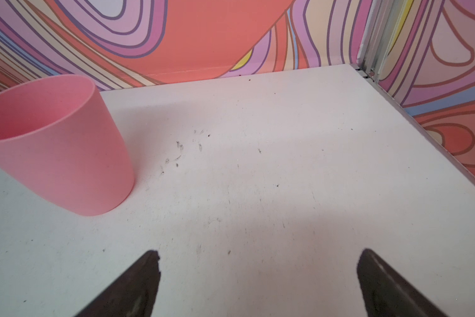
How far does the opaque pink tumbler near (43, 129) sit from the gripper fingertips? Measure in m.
That's about 0.150 metres.
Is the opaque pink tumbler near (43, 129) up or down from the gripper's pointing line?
It's up.
